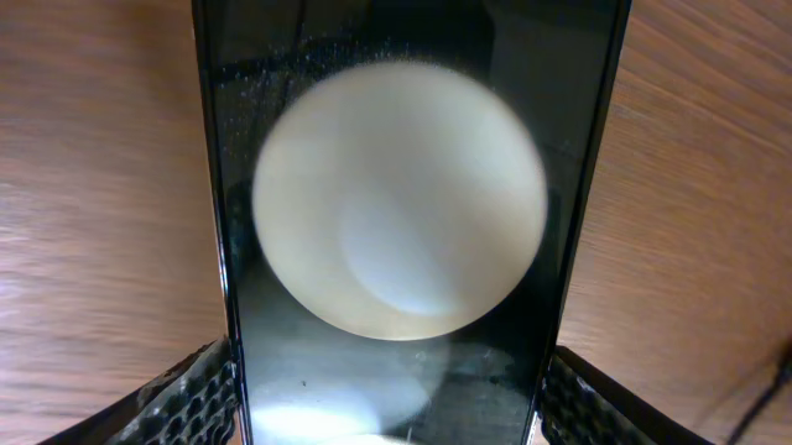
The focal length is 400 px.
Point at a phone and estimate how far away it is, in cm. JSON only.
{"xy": [441, 389], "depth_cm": 9.5}
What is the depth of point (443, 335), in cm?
8.9
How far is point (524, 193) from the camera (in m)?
0.078
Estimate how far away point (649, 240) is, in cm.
16.5
